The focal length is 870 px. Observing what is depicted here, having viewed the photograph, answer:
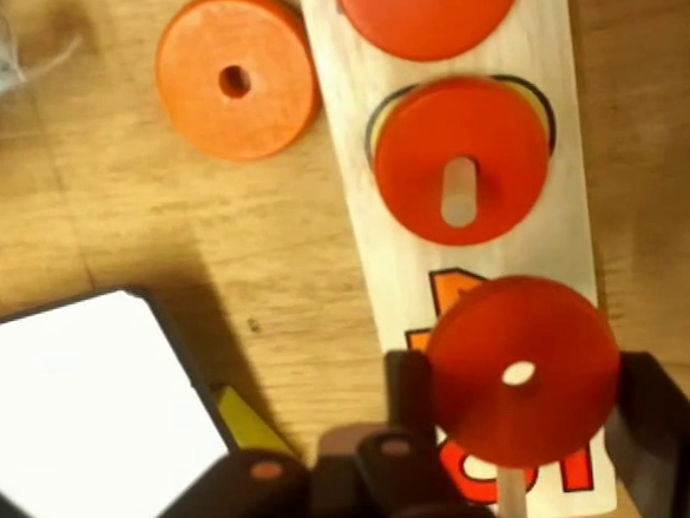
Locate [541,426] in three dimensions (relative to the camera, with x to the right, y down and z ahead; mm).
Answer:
(36, 30, 154)

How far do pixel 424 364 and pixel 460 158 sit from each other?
52 millimetres

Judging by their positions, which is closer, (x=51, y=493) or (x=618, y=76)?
(x=618, y=76)

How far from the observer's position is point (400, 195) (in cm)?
19.3

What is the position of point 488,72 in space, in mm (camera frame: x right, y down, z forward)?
(31, -40, 189)

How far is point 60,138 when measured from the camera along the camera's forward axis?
0.213m

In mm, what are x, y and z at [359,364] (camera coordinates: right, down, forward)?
(4, 28, 231)

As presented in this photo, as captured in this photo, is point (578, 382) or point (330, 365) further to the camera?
point (330, 365)

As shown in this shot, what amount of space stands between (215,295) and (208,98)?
0.184 feet

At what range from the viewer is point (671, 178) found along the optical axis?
0.201 metres

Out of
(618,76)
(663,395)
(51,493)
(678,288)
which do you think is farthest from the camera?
(51,493)

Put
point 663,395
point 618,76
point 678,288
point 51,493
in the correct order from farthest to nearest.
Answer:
point 51,493 > point 678,288 > point 618,76 > point 663,395

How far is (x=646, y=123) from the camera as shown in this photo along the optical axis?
0.642ft

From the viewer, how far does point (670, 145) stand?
19.7cm

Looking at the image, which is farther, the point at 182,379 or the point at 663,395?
the point at 182,379

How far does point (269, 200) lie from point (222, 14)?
4.7 cm

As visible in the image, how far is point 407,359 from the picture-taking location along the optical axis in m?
0.158

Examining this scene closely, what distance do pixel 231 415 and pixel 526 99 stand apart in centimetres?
11.2

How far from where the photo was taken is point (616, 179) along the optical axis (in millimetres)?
202

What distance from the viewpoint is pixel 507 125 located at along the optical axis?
0.602 feet

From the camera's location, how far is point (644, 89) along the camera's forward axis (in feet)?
0.632

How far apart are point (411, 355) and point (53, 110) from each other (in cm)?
11.0
